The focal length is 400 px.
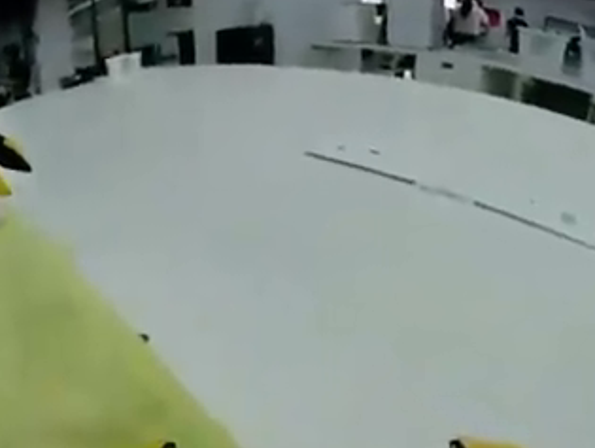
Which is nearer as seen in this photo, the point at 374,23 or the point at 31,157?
the point at 31,157

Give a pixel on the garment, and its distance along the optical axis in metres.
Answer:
[0, 401], 0.136 metres

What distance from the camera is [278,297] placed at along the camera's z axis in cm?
20.7

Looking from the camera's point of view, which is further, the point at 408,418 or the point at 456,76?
the point at 456,76

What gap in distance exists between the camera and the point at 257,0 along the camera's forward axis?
2.657m

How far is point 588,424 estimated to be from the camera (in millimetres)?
119

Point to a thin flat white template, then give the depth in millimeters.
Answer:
(454, 193), 320 millimeters

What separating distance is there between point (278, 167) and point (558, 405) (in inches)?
12.09

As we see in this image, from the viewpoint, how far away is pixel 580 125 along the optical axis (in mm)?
621

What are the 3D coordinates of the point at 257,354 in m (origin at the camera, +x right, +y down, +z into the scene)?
(-0.018, 0.058, 0.172)

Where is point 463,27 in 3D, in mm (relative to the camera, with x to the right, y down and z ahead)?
(1799, -2247, 3811)

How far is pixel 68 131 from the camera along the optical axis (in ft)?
2.040

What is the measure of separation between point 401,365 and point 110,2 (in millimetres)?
7409

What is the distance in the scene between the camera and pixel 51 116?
82.5 centimetres

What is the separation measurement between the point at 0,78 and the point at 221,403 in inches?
245.99

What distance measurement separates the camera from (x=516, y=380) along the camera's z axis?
14.7 cm

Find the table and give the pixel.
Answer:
(510, 365)

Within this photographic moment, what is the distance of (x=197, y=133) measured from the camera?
0.505 meters

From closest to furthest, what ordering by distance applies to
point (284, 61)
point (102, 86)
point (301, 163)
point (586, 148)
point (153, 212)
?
point (153, 212), point (301, 163), point (586, 148), point (102, 86), point (284, 61)

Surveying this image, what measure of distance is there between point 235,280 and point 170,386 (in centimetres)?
8.4
